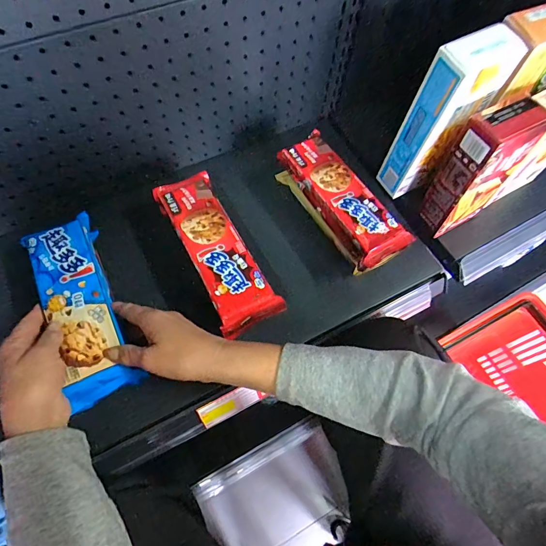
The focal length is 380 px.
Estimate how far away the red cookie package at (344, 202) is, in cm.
54.6
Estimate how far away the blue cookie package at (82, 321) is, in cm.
45.8
